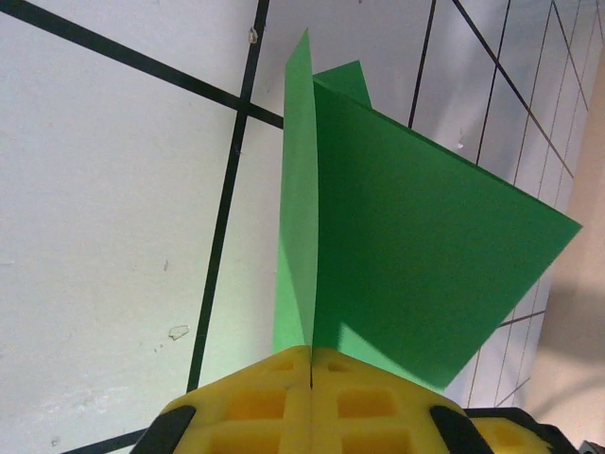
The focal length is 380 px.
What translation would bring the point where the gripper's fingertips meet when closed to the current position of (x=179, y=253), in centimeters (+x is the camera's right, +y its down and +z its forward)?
(-3.6, -2.7, 1.2)

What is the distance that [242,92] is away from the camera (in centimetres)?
11.3

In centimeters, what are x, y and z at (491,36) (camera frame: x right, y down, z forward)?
(12.4, -12.6, 24.2)

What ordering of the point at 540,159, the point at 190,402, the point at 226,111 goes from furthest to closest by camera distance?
the point at 540,159, the point at 226,111, the point at 190,402

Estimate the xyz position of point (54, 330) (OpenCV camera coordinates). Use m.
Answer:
(-0.057, 0.024, 0.086)

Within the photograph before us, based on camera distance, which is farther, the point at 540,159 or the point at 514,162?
the point at 540,159

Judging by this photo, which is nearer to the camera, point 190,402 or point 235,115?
point 190,402

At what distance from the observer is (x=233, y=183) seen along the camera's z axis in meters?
0.12

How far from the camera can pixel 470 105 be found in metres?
0.23

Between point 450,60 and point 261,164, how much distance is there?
14.6cm

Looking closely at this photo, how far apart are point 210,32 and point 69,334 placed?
0.281 ft

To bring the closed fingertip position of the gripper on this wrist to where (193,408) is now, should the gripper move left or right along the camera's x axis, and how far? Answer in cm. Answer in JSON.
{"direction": "left", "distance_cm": 2.0}

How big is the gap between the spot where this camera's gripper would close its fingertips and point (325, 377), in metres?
0.02

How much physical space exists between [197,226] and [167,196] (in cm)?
1.3

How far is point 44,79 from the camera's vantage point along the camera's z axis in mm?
77

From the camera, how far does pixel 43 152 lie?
7.9cm

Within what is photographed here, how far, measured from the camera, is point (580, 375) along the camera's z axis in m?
0.57

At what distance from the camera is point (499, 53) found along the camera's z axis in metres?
0.26

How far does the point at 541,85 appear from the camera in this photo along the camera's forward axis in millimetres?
345

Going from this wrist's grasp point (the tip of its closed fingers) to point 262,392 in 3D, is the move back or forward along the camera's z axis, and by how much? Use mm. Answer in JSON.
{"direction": "back", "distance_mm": 23}

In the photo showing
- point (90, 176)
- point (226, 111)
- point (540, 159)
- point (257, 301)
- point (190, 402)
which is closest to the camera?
point (190, 402)

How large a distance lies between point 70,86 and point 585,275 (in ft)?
2.33

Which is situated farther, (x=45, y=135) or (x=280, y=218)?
(x=280, y=218)

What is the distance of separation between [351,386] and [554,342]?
0.68m

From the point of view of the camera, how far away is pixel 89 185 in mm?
87

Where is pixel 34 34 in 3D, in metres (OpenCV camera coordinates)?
(-0.054, -0.039, 0.075)
